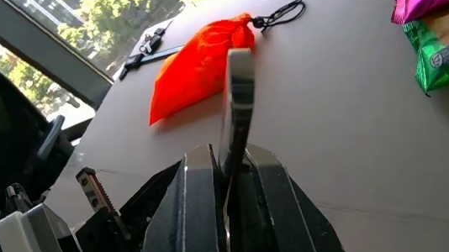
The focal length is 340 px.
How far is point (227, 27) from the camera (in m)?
0.46
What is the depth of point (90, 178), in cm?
25.4
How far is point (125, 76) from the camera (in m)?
0.78
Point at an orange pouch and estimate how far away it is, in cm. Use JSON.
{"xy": [191, 74], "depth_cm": 47.5}
